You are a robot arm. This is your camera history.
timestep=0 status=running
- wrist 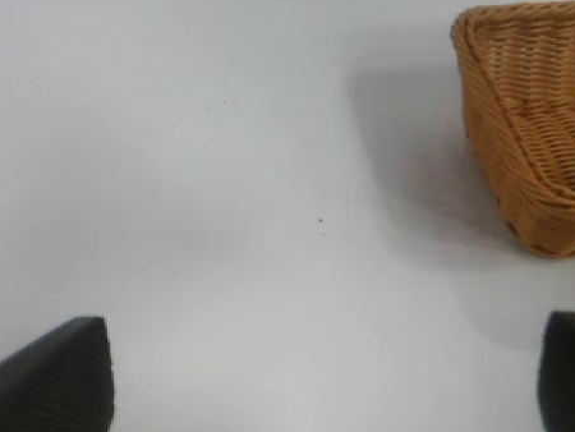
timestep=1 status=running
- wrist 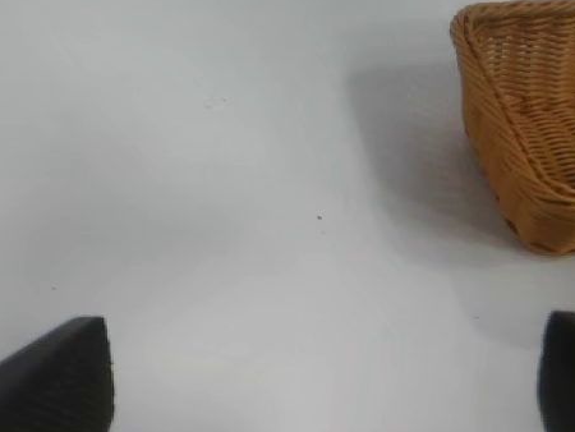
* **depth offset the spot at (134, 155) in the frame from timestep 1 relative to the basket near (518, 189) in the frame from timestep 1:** 11.4 cm.
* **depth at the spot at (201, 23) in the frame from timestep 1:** 60.6 cm.
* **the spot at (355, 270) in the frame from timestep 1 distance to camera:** 43.2 cm.
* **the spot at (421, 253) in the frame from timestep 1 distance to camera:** 44.2 cm.
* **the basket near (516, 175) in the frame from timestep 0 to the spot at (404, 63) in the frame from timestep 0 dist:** 22.6 cm.
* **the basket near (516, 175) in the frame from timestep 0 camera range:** 38.6 cm.
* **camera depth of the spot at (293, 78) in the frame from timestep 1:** 56.0 cm.
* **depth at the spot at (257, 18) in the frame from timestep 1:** 61.4 cm.
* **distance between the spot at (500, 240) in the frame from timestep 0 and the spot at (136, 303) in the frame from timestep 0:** 24.6 cm.
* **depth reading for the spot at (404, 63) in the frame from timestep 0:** 58.1 cm.
